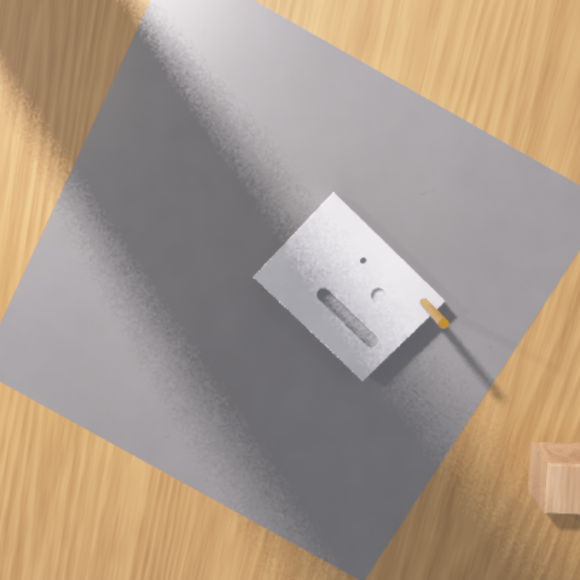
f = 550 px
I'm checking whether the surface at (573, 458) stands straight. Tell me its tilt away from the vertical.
1°

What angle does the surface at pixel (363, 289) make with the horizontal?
0°

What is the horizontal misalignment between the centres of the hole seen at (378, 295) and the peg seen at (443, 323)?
0.029 metres

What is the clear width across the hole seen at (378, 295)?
0.009 metres

